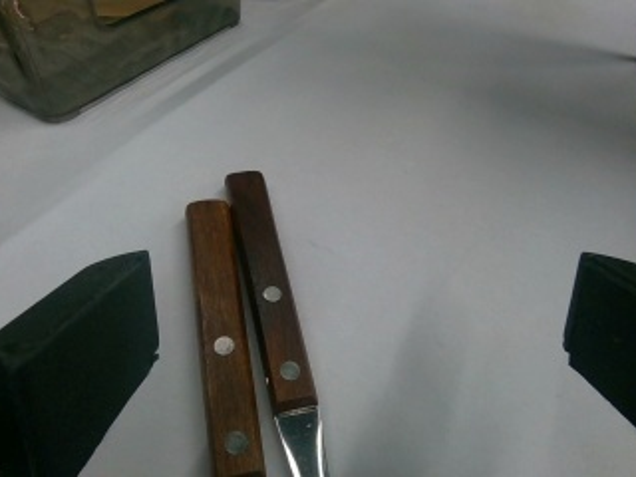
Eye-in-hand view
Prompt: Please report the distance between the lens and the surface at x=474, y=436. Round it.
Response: 13 centimeters.

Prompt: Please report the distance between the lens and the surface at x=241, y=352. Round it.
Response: 13 centimeters.

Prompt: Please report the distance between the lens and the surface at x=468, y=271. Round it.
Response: 17 centimeters.

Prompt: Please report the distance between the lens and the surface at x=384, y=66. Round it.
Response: 27 centimeters.

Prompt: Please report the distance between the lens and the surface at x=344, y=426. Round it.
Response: 13 centimeters.

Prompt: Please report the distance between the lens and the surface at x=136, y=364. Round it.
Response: 8 centimeters.

